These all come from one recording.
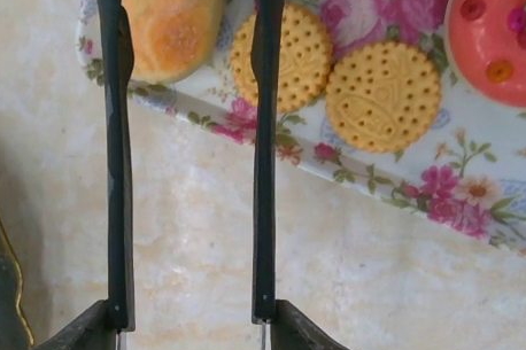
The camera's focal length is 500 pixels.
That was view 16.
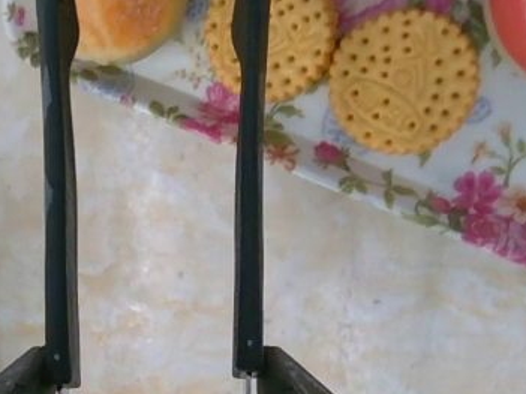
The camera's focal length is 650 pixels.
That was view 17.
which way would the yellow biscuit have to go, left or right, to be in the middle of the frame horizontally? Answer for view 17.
left
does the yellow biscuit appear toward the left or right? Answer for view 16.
right
